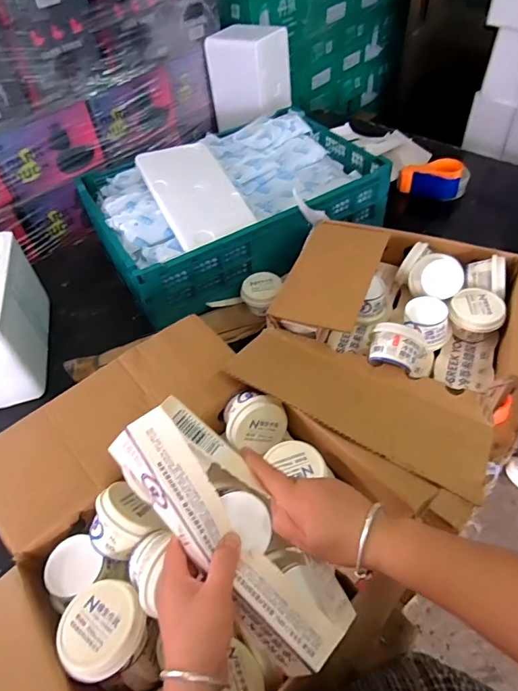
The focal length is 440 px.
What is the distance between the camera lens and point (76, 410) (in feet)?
1.922

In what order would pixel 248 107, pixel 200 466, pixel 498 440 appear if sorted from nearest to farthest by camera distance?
pixel 200 466, pixel 498 440, pixel 248 107

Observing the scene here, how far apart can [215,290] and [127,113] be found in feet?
2.037

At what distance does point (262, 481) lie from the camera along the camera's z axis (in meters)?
0.413

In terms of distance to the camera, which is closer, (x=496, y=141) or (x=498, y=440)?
(x=498, y=440)

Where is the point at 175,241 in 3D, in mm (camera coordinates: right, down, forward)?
(-162, -202, 856)

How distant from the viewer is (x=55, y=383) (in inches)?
32.27

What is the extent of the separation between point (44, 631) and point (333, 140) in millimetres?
1073

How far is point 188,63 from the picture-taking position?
122.6cm

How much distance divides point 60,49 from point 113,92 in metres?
0.147

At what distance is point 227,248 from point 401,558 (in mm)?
613

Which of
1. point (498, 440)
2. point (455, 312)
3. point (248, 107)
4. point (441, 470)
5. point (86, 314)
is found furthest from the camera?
point (248, 107)

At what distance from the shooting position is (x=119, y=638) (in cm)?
43.0

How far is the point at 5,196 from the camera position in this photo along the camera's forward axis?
3.336 ft

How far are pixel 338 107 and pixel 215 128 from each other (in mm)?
795

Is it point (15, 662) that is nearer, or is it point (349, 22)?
point (15, 662)

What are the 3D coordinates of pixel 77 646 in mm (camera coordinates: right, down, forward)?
(-177, 293, 428)

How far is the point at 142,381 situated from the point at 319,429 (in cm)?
25.0

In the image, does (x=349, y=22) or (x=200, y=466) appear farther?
(x=349, y=22)

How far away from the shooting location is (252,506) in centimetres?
42.5

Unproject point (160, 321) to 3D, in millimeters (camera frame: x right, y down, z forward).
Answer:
(-189, -46, 839)

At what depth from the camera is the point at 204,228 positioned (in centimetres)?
84.5

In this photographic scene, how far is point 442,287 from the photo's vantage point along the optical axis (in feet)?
2.350
